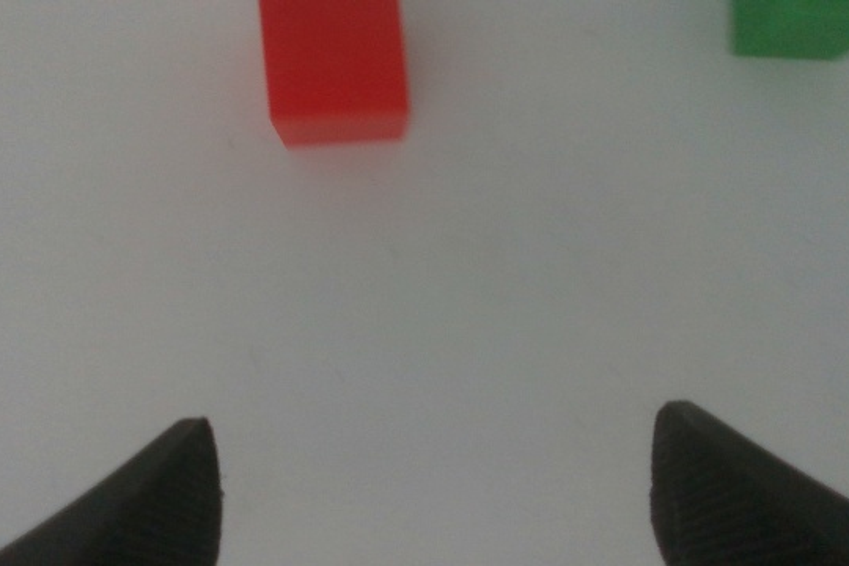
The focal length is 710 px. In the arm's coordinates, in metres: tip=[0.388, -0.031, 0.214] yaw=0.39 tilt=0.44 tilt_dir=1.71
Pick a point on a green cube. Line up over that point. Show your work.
Green cube: at (783, 29)
Where the gripper would land: (381, 382)
Error right in the image ~ 0.168 m
Error up in the image ~ 0.142 m
Image right, in the arm's axes = (cos(yaw), sin(yaw)) = (cos(0.39), sin(0.39)) = (0.925, 0.380)
Image up, in the arm's axes = (-sin(yaw), cos(yaw)) = (-0.380, 0.925)
Move = error right * image right + error up * image up = 0.168 * (0.925, 0.380) + 0.142 * (-0.380, 0.925) = (0.101, 0.195) m
Target = tip + move = (0.388, -0.031) + (0.101, 0.195) = (0.489, 0.164) m
Length of the move = sqrt(0.101**2 + 0.195**2) = 0.220 m
Lined up already (within 0.02 m)? 0.220 >= 0.02, so no
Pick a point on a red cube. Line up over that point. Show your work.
Red cube: at (335, 73)
Where the gripper would land: (381, 382)
Error right in the image ~ -0.017 m
Error up in the image ~ 0.117 m
Image right, in the arm's axes = (cos(yaw), sin(yaw)) = (cos(0.39), sin(0.39)) = (0.925, 0.380)
Image up, in the arm's axes = (-sin(yaw), cos(yaw)) = (-0.380, 0.925)
Move = error right * image right + error up * image up = -0.017 * (0.925, 0.380) + 0.117 * (-0.380, 0.925) = (-0.060, 0.102) m
Target = tip + move = (0.388, -0.031) + (-0.060, 0.102) = (0.328, 0.071) m
Length of the move = sqrt((-0.060)**2 + 0.102**2) = 0.118 m
Lined up already (within 0.02 m)? 0.118 >= 0.02, so no
